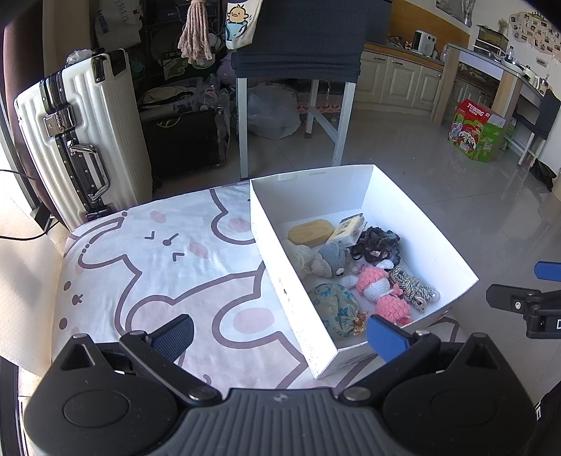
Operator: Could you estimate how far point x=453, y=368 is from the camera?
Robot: About 0.062 m from the camera.
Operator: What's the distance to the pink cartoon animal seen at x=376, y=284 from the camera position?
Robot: 0.381 m, roughly.
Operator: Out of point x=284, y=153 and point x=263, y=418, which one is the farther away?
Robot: Point x=284, y=153 is further away.
